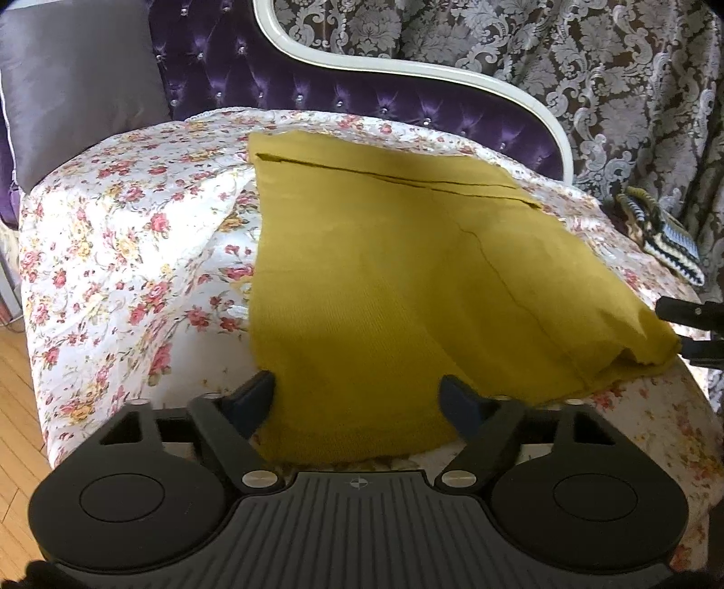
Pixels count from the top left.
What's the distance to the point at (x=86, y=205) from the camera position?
about 291 millimetres
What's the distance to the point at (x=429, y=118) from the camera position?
about 633 millimetres
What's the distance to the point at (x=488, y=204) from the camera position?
about 382 millimetres
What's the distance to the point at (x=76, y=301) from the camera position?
about 281 millimetres
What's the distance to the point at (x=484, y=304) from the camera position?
about 216 millimetres
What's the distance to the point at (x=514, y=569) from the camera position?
about 34 millimetres
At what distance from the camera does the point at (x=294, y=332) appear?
about 165 millimetres
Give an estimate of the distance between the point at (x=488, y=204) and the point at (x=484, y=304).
about 219 millimetres
